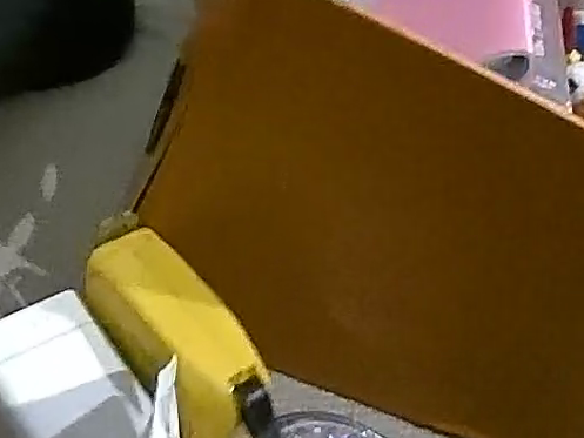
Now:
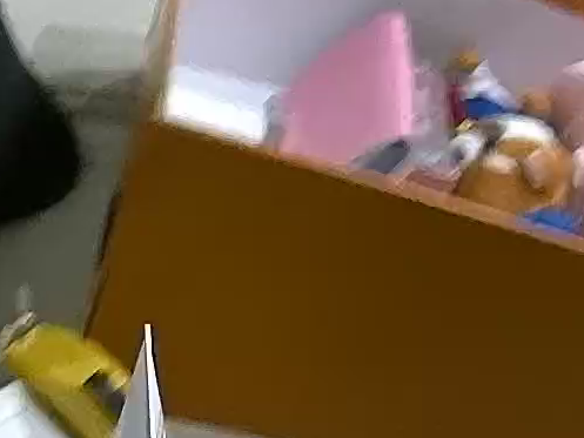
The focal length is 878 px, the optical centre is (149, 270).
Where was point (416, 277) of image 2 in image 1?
[549, 220]
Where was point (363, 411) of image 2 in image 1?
[443, 370]
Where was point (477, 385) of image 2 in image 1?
[583, 360]
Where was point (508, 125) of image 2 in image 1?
out of view
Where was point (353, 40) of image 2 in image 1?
out of view
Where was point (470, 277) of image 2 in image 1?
out of view
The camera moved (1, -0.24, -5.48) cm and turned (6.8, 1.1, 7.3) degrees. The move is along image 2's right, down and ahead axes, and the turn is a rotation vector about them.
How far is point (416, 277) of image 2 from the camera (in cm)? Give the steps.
In image 1: (549, 220)
Lens distortion: too large to triangulate
Depth ≈ 23.7 cm
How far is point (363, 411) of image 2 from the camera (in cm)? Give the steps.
In image 1: (443, 370)
Lens distortion: too large to triangulate
Depth ≈ 28.2 cm
